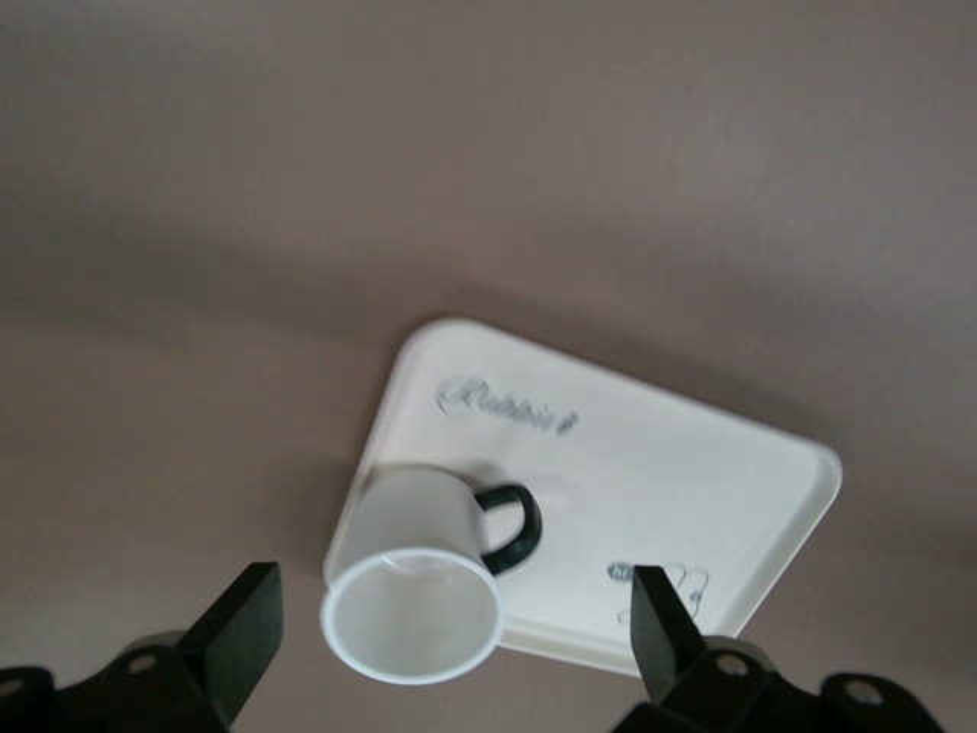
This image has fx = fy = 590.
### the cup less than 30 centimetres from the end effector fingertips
Yes.

